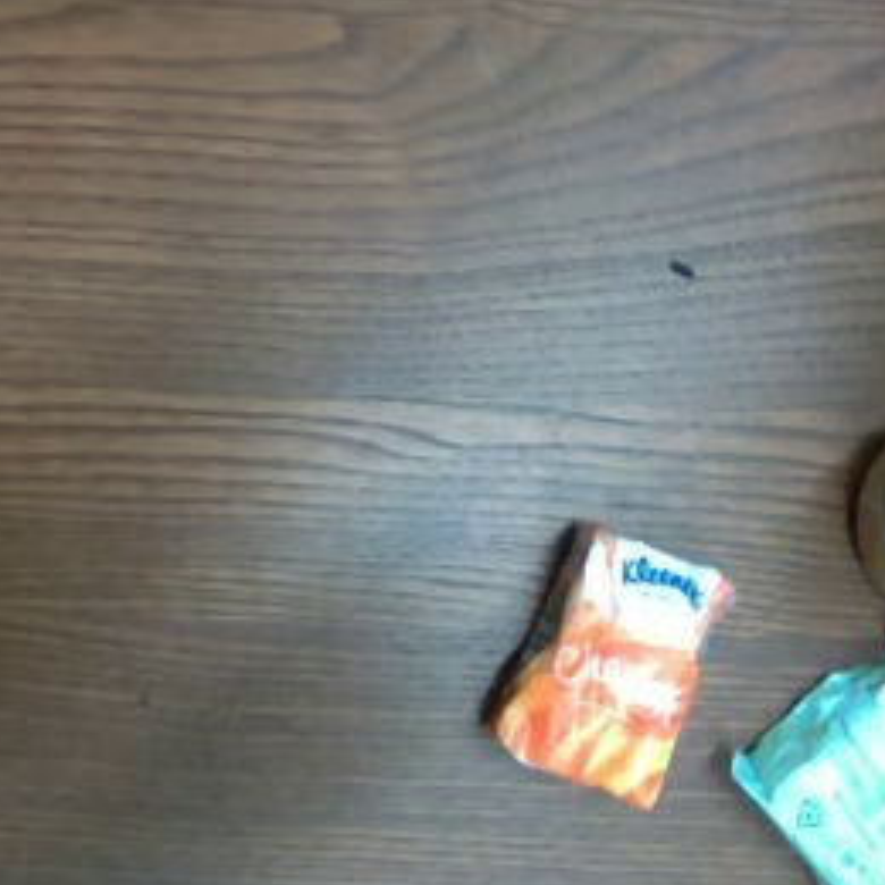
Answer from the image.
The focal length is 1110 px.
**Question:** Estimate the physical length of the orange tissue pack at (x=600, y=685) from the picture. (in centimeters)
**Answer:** Roughly 7.2 centimeters

